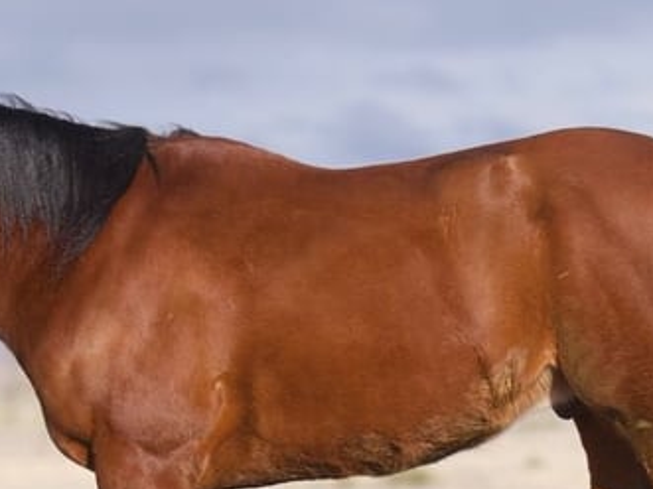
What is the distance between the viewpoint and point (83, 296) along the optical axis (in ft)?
54.4

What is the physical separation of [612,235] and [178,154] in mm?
2330

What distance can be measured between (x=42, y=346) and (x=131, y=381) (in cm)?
62

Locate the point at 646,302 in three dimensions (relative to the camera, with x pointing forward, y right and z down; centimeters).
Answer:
(1578, 116, 21)

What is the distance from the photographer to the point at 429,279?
1605 centimetres

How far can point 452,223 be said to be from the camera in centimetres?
1608

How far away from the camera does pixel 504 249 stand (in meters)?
16.0

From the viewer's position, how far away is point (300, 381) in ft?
53.2

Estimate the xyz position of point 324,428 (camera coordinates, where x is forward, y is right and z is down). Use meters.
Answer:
(16.30, -0.01, 0.69)

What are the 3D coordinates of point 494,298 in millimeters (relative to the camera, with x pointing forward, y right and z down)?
(15946, 616, 199)

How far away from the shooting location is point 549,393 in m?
16.4

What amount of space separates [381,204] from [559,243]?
841 mm

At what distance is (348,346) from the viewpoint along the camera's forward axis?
16123mm

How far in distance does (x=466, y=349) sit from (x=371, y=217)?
728 millimetres

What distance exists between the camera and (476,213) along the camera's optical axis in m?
16.1

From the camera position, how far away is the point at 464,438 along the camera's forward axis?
1638 cm

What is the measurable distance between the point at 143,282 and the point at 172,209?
0.51 meters

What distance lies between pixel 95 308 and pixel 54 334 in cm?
24
